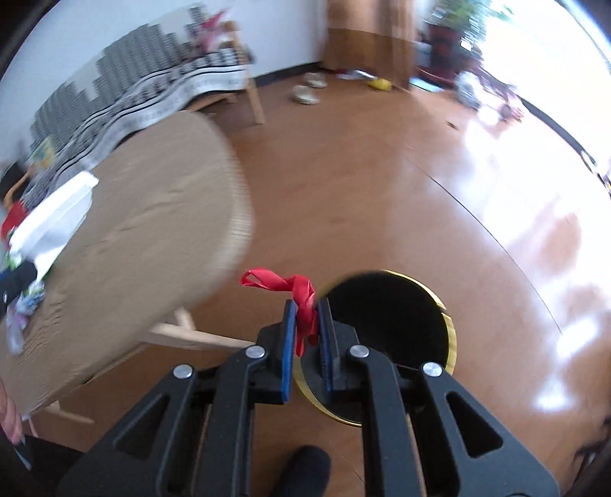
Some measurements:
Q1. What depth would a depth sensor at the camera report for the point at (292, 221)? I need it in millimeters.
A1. 773

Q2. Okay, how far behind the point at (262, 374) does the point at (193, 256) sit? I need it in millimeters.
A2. 121

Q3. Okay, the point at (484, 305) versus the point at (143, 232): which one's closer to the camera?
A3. point at (143, 232)

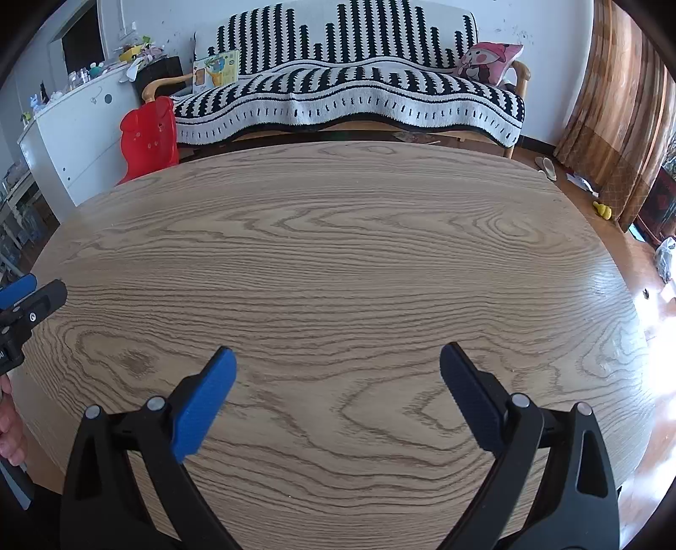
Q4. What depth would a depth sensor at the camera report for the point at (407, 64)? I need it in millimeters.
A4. 954

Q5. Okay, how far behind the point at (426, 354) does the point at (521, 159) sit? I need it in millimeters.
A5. 1136

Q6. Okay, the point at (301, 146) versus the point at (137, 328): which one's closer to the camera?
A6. point at (137, 328)

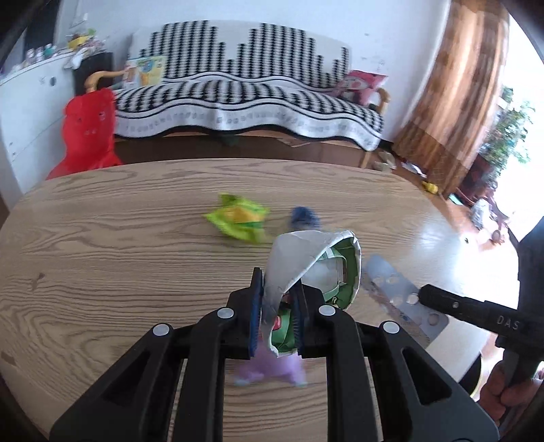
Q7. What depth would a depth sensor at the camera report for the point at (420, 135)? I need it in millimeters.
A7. 1660

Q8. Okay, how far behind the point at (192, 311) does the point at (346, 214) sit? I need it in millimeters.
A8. 161

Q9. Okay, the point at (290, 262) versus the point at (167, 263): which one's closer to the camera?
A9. point at (290, 262)

